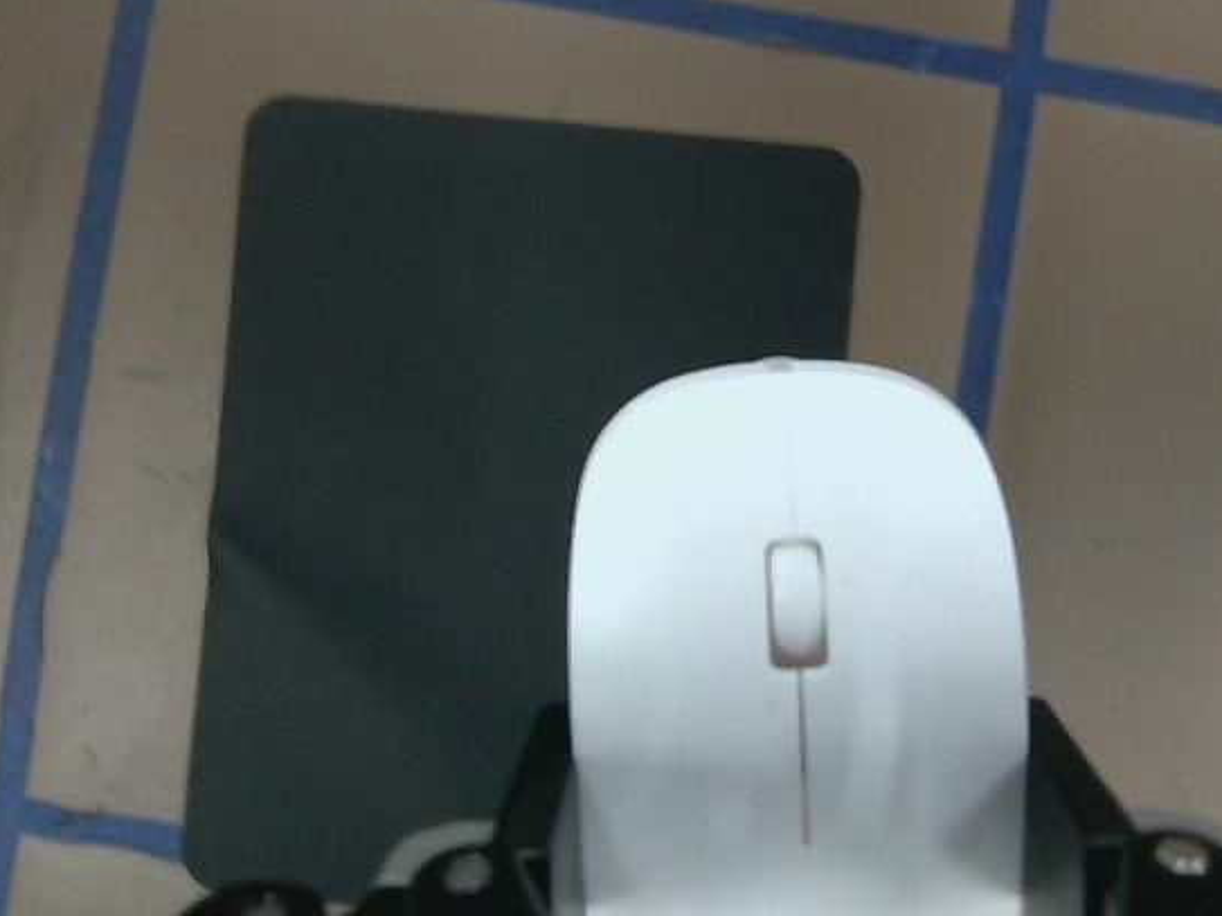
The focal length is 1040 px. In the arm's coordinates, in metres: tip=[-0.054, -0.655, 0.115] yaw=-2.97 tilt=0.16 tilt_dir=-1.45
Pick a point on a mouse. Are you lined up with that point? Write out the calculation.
Mouse: at (797, 599)
Spot straight below the gripper: (793, 759)
Error right in the image ~ -0.001 m
Error up in the image ~ 0.029 m
Image right, in the arm's axes = (cos(yaw), sin(yaw)) = (cos(-2.97), sin(-2.97)) = (-0.985, -0.171)
Image up, in the arm's axes = (-sin(yaw), cos(yaw)) = (0.171, -0.985)
Move = error right * image right + error up * image up = -0.001 * (-0.985, -0.171) + 0.029 * (0.171, -0.985) = (0.006, -0.028) m
New position = tip + move = (-0.054, -0.655) + (0.006, -0.028) = (-0.048, -0.683) m
Distance to move = sqrt(0.006**2 + (-0.028)**2) = 0.029 m
Lined up (within 0.02 m)? 0.029 >= 0.02, so no
